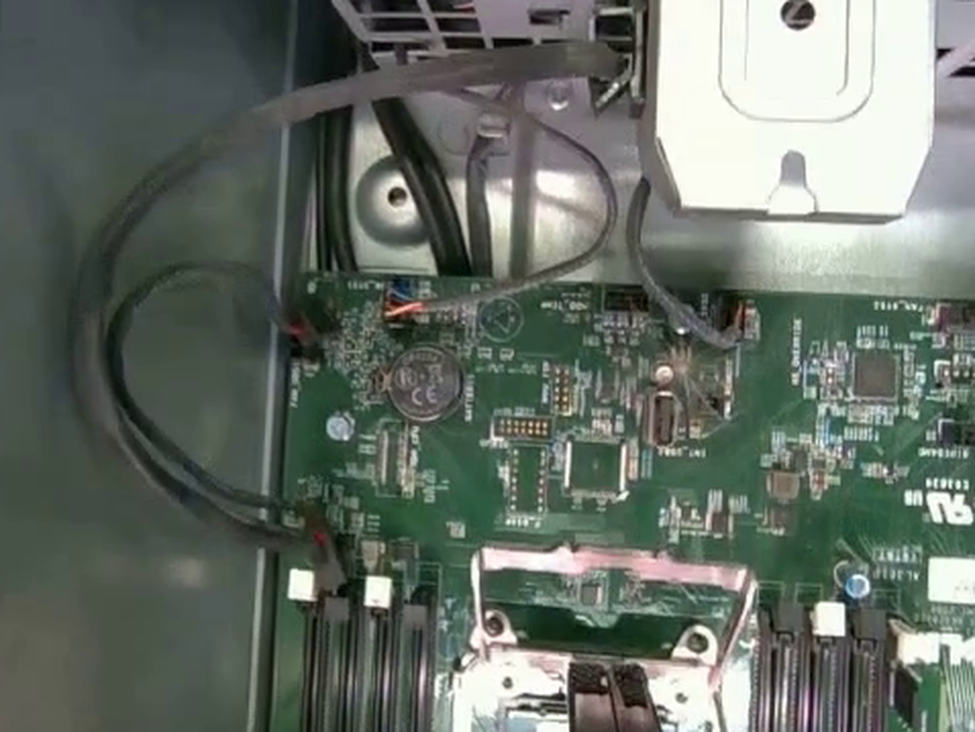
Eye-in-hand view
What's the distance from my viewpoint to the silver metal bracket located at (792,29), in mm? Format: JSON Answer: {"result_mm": 144}
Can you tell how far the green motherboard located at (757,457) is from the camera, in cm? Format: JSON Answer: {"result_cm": 22.0}
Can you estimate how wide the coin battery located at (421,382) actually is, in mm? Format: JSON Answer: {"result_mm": 22}
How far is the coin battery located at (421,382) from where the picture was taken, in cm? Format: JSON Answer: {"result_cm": 22.3}
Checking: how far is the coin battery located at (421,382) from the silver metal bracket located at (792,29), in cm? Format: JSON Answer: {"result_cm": 12.9}
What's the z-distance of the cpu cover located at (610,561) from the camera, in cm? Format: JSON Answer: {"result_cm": 22.2}
